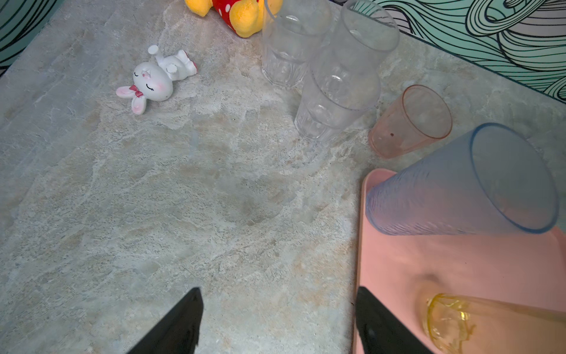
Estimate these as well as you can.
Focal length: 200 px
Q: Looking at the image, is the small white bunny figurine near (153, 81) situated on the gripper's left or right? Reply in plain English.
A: Looks like left.
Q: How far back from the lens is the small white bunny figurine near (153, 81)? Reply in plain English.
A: I'd estimate 0.228 metres.
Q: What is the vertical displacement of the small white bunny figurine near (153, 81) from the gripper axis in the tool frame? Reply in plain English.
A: Target offset 0.082 metres up.
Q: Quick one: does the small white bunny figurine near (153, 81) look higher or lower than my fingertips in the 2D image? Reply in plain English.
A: In the 2D image, the small white bunny figurine near (153, 81) appears higher than the fingertips.
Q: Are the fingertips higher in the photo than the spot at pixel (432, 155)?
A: No.
